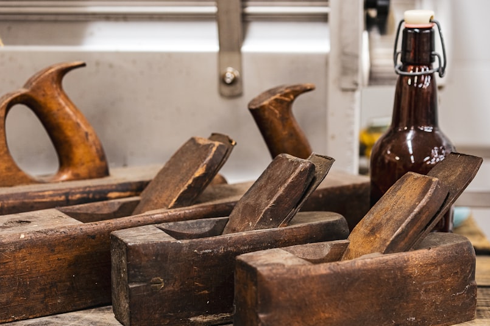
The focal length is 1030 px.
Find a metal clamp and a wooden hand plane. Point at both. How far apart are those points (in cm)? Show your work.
Metal clamp: at (435, 54), depth: about 113.6 cm
Wooden hand plane: at (71, 244), depth: about 105.8 cm
Gap in the image plane: about 43.7 cm
Depth gap = 113.6 - 105.8 = 7.8 cm
Distance = sqrt(gap in the image plane^2 + depth gap^2) = sqrt(43.7^2 + 7.8^2) = 44.4 cm
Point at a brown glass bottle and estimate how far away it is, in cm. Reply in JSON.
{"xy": [412, 120], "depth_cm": 115.5}
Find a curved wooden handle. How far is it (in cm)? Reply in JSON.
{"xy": [56, 126], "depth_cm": 127.2}
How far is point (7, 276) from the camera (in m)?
1.03
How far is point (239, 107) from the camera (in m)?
1.39
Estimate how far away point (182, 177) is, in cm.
114.0
